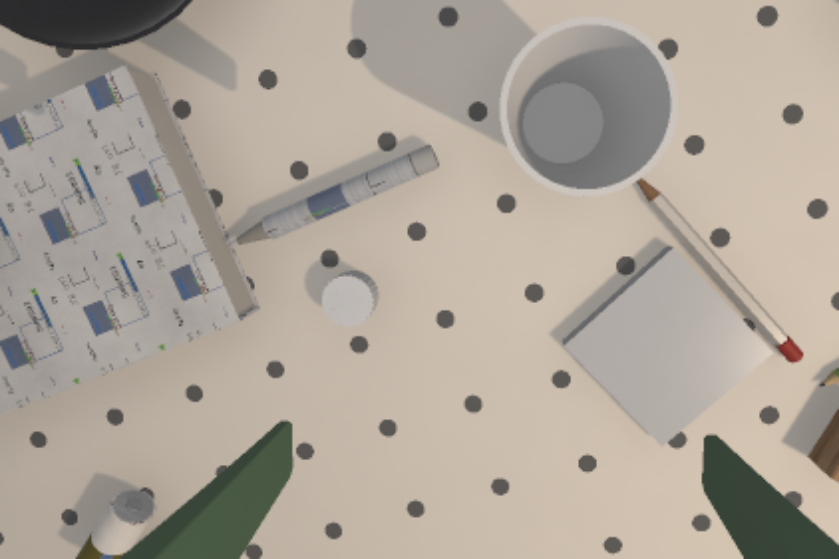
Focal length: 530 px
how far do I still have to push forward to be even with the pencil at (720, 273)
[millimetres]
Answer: 179mm
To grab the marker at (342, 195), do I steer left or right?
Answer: left
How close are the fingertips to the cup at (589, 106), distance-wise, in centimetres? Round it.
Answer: 22cm
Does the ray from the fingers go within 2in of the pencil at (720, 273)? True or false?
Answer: false
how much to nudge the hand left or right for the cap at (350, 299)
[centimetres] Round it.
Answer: left: 8cm
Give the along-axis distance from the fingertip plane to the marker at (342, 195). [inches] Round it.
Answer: 7in
